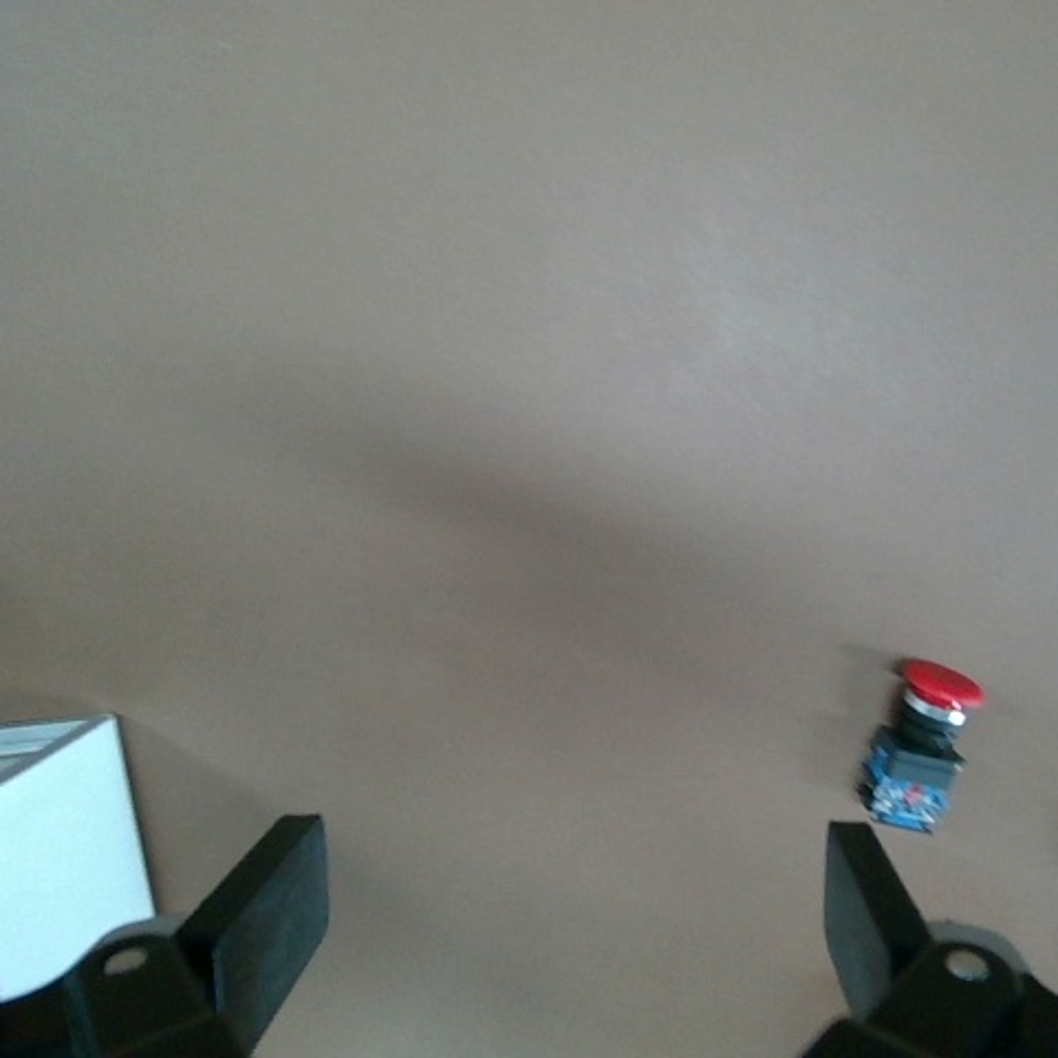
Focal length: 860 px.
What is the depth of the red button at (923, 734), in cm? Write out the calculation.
True size ≈ 8.2 cm
Edge pixels: (888, 826), (949, 670)
Size in pixels = √((949 − 888)² + (826 − 670)²) = 168 px
Depth = focal length × true size / size in pixels = 860 × 8.2 / 168 = 42.0 cm
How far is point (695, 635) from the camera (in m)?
0.43
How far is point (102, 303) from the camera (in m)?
0.40
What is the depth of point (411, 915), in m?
0.46
